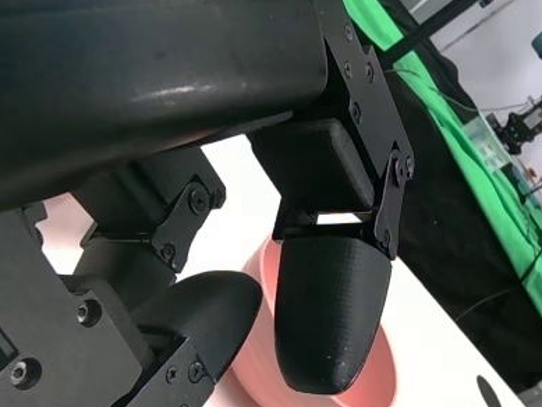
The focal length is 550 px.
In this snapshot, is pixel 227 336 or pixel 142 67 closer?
pixel 142 67

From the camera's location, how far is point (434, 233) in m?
0.988

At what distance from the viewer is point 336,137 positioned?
118 mm

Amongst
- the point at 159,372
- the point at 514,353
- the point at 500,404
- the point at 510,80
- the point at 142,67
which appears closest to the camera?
the point at 142,67

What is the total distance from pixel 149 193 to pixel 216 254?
232mm

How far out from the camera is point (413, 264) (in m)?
1.015

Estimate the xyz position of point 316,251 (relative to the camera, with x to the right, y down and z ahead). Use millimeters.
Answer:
(10, 11, 124)

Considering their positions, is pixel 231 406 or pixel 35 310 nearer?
pixel 35 310

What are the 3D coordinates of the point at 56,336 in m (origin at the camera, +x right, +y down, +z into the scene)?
(-0.031, 0.019, 0.082)

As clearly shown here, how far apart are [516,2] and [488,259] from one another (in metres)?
1.201

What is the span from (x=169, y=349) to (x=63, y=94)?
0.057m

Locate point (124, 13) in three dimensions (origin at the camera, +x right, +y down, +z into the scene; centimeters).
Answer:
(-1.6, -2.1, 6.5)

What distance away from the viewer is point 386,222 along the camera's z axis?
13.1cm

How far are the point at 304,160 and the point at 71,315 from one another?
0.060 metres

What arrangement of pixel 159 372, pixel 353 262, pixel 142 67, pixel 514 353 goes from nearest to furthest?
pixel 142 67 < pixel 159 372 < pixel 353 262 < pixel 514 353

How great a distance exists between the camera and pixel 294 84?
0.287ft

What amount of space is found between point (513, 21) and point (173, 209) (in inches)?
77.81

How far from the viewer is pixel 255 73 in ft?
0.262

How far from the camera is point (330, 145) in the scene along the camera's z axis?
0.119 metres

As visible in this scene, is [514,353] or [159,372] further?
[514,353]

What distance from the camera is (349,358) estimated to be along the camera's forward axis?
0.364ft

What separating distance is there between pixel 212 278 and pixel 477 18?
1.977 m

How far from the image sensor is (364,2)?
1059 mm
